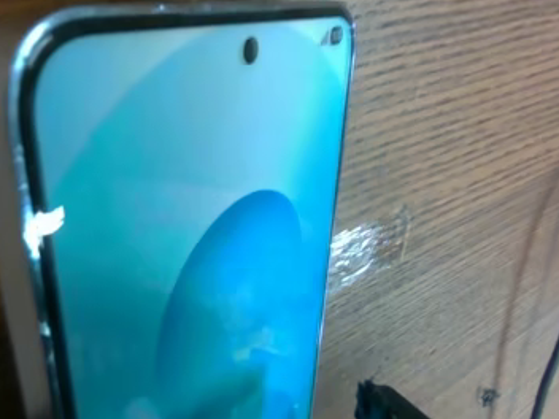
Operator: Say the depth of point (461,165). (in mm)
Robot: 150
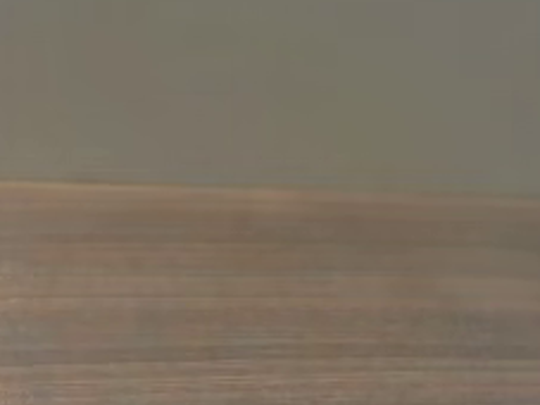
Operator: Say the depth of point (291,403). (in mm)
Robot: 389
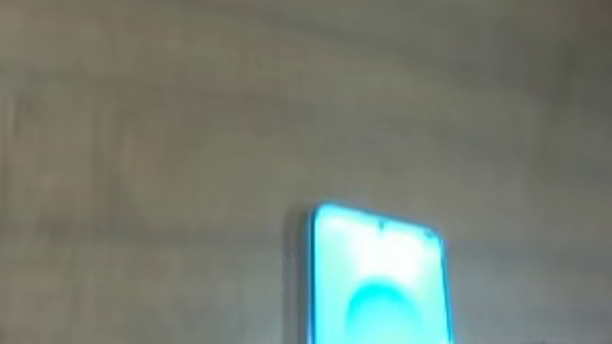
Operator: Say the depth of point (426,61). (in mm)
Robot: 348
